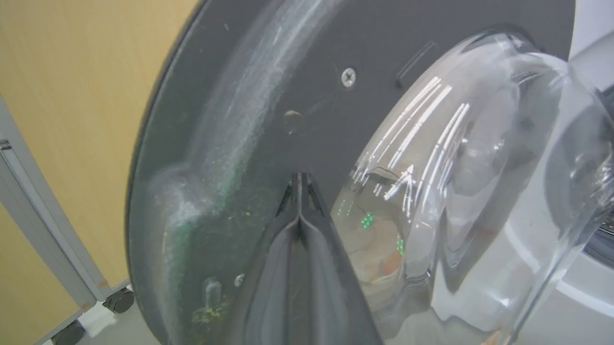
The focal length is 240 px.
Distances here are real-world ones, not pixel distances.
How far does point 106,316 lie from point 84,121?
0.58 meters

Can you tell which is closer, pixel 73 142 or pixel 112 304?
pixel 73 142

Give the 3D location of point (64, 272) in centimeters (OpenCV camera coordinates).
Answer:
(-61.3, 27.3, 56.9)

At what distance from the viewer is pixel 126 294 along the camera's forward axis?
26.74 inches

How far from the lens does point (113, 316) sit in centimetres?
66.9

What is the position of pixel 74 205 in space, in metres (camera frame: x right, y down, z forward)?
(-0.551, 0.093, 0.542)

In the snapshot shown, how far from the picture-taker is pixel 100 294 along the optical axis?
64.6 centimetres

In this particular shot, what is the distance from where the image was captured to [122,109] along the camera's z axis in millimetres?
542

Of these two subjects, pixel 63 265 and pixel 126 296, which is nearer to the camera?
pixel 63 265

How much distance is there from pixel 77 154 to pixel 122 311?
1.618ft

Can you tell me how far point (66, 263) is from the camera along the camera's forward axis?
567 millimetres

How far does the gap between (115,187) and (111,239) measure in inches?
6.12

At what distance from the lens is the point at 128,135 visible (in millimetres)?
567

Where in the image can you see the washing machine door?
(269, 95)

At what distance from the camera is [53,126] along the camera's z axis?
18.53 inches

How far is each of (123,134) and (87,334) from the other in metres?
0.59

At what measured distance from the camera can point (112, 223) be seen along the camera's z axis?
2.003ft
